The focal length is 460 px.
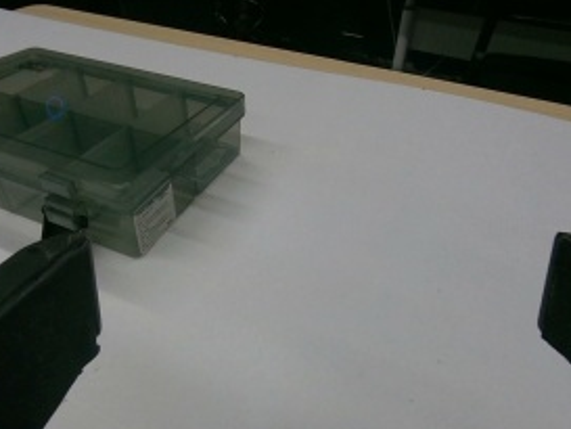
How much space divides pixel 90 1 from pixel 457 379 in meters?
1.796

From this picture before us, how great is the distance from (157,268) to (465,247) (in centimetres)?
17.8

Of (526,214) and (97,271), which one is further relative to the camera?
(526,214)

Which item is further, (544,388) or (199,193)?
(199,193)

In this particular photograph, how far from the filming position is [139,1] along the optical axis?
1.650 m

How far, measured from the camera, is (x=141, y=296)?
232mm

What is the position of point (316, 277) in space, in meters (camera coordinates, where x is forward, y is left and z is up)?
(0.248, -0.017, -0.034)

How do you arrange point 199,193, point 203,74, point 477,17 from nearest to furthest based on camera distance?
point 199,193, point 203,74, point 477,17

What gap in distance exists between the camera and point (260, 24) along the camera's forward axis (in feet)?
6.690

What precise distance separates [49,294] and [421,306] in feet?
0.653

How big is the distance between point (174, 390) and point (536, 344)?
0.171m

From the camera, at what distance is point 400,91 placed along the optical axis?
434 millimetres

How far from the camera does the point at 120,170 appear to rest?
9.03 inches

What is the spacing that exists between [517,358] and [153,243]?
19.7 cm

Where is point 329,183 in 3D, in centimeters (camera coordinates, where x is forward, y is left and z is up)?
(31.6, -3.0, 2.2)

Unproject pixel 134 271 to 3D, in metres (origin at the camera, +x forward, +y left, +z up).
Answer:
(0.245, 0.082, -0.031)

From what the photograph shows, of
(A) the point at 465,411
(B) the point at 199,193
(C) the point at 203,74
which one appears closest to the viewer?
(A) the point at 465,411

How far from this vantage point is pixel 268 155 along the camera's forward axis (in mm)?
340

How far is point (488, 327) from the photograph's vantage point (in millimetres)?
226

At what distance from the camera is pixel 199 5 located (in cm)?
167.8

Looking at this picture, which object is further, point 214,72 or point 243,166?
point 214,72

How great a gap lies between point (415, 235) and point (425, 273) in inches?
1.23

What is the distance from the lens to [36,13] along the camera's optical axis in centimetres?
64.1
